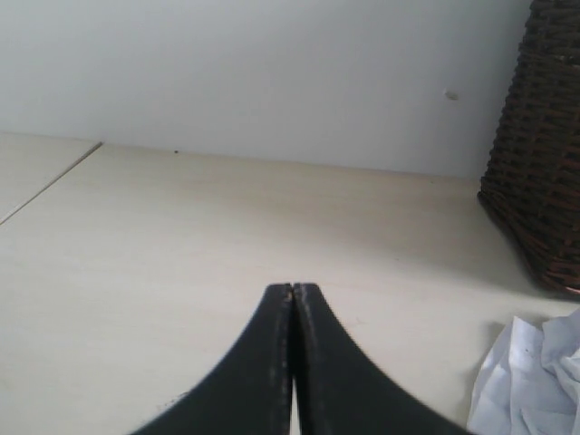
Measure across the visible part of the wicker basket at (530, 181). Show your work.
Actual size ≈ 28.3 cm
Edge pixels: (529, 18), (529, 268)
Size in the image = 268 - 18 = 250 px
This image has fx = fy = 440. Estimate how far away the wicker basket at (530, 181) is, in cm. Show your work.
Depth = focal length × actual size / size in the image = 440 × 28.3 / 250 = 49.8 cm
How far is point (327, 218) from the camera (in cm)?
56.2
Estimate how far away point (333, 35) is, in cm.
60.6
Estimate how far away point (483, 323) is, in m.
0.411
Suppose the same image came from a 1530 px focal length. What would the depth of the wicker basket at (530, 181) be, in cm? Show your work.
Depth = focal length × actual size / size in the image = 1530 × 28.3 / 250 = 173.2 cm
